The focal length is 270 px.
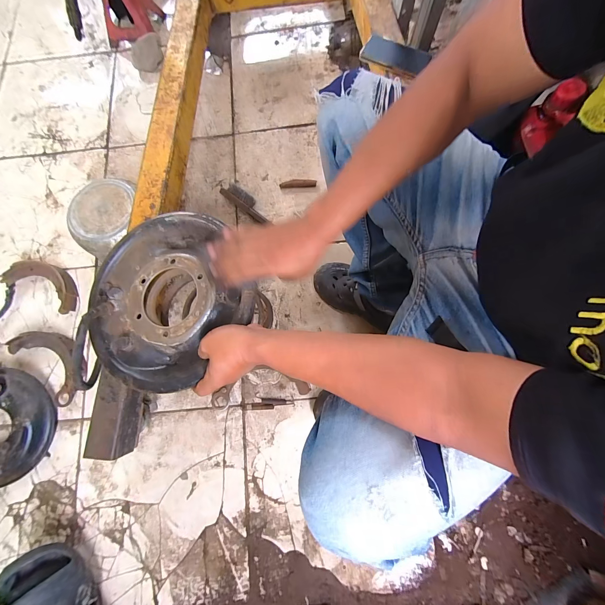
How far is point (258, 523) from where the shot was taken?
0.607 metres

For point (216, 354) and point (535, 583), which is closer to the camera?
point (216, 354)

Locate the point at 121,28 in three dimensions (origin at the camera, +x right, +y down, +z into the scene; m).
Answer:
(-0.606, -0.919, 0.906)

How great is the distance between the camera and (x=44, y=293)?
2.401 ft

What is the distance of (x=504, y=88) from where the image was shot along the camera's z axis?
0.236m

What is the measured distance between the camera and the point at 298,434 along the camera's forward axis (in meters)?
0.639

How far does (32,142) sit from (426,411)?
127.7cm

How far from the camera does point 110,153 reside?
32.87 inches

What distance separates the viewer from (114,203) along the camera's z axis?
2.156ft

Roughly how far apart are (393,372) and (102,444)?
1.782 ft

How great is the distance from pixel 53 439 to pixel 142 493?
257mm

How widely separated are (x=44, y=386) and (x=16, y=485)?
0.728 ft

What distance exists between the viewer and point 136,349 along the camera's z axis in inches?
15.74

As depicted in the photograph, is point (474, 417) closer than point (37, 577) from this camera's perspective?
Yes

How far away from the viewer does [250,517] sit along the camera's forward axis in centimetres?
61.1

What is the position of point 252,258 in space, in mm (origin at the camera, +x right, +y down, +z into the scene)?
(-69, -60, 370)

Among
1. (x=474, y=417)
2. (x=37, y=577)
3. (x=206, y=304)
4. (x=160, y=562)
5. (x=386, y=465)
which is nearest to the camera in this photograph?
(x=474, y=417)

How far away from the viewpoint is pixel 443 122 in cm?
27.2

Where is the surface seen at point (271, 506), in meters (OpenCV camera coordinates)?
(-0.070, 0.462, 0.613)

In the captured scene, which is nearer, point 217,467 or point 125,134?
point 217,467

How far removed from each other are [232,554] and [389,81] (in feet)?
3.117

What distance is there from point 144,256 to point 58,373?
19.92 inches

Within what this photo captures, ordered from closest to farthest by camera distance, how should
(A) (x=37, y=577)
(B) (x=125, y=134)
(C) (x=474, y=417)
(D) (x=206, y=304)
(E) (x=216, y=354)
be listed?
(C) (x=474, y=417)
(E) (x=216, y=354)
(D) (x=206, y=304)
(A) (x=37, y=577)
(B) (x=125, y=134)
